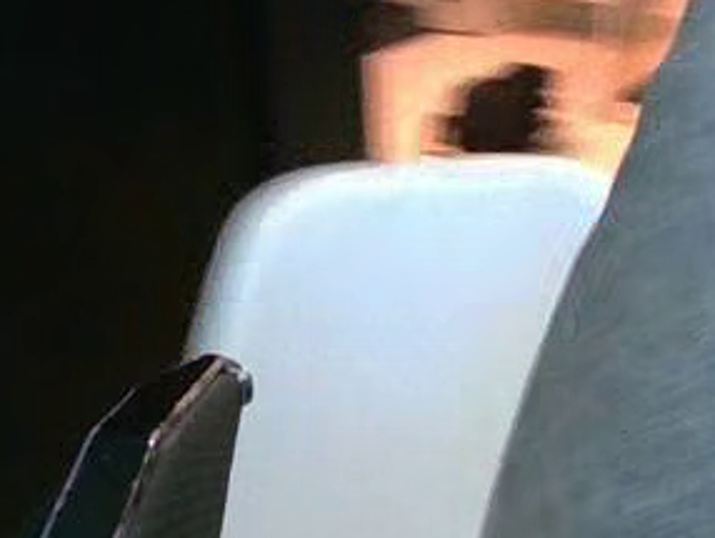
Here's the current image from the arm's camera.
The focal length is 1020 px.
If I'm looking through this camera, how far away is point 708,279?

About 14.5 centimetres.

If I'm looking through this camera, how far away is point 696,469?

About 12.1 centimetres.

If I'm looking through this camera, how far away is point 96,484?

About 8.2 centimetres.

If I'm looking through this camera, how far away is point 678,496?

About 12.3 centimetres.

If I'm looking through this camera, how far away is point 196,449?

About 9.4 centimetres.

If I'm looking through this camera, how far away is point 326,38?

About 84.7 centimetres.

